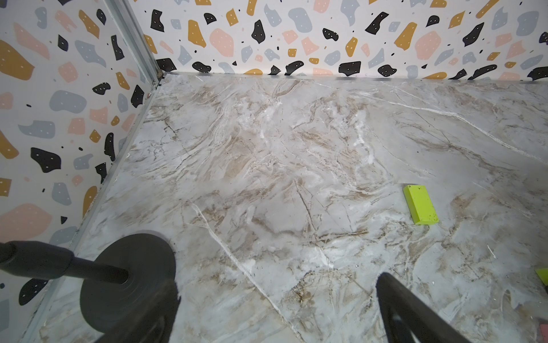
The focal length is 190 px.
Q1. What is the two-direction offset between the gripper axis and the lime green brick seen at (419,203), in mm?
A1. It's 235mm right and 80mm down in the gripper's frame.

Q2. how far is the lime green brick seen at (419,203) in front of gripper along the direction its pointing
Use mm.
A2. Approx. 191mm.

